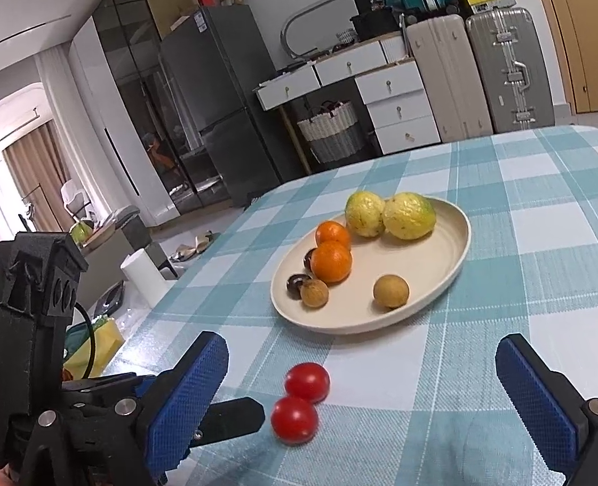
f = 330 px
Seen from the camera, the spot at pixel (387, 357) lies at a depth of 0.23 m.
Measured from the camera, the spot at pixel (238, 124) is 2.32 m away.
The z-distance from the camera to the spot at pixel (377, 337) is 0.25 m.
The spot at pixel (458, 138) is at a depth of 1.63 m.
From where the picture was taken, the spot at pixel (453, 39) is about 1.33 m away.
